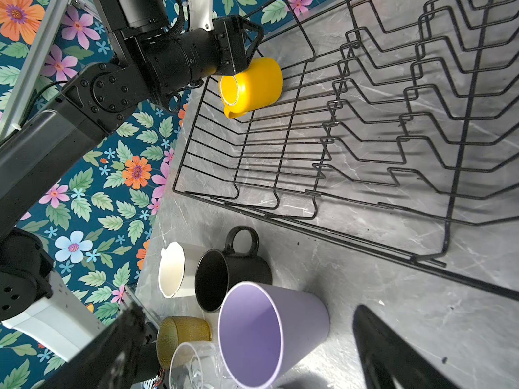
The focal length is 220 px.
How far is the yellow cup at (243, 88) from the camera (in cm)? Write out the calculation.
Actual size ≈ 11.6 cm
Edge pixels: (221, 97), (281, 74)
Apparent size = √((281 − 221)² + (97 − 74)²) = 64 px
Distance from the camera = focal length × actual size / apparent size = 220 × 11.6 / 64 = 39.9 cm
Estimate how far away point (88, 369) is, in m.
0.06
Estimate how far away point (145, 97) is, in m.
0.27
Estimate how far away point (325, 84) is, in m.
0.38
